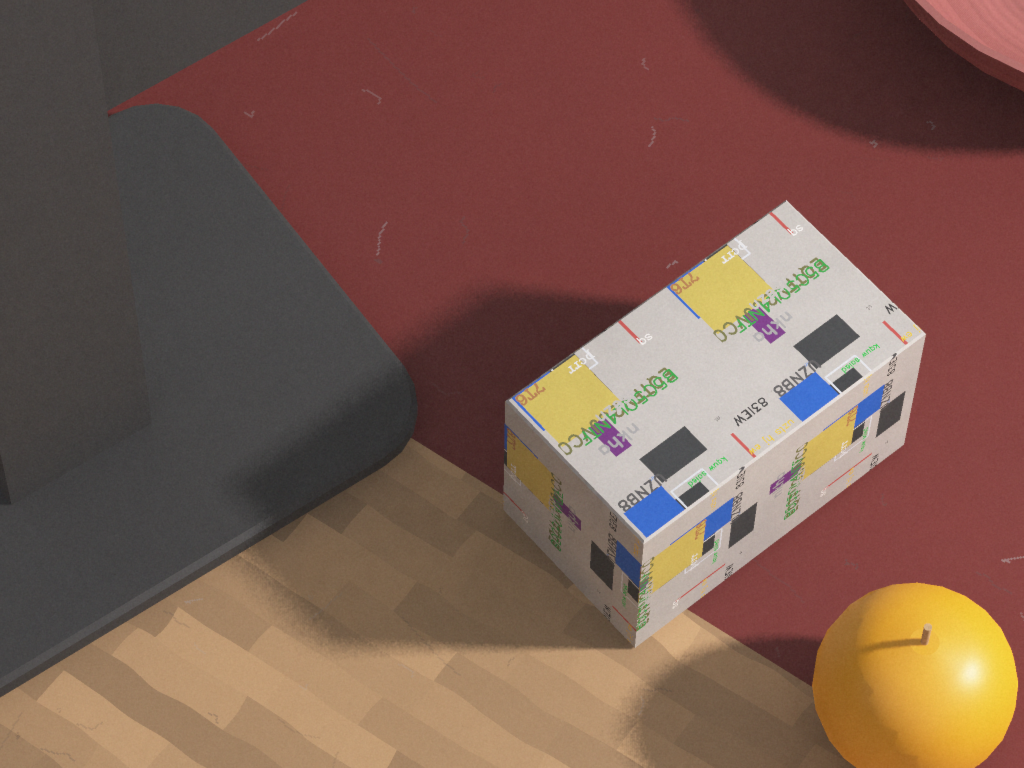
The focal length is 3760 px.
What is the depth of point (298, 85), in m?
1.345
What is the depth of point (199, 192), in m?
1.309
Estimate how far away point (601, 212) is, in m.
1.319
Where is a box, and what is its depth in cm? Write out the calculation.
Position in the image: (709, 421)
Edge pixels: (539, 547), (879, 290)
Size in pixels = sqrt((879 - 539)^2 + (547 - 290)^2) = 426 px
Physical size ≈ 14.1 cm
Distance = focal length * physical size / size in pixels = 3760 * 14.1 / 426 = 124.5 cm
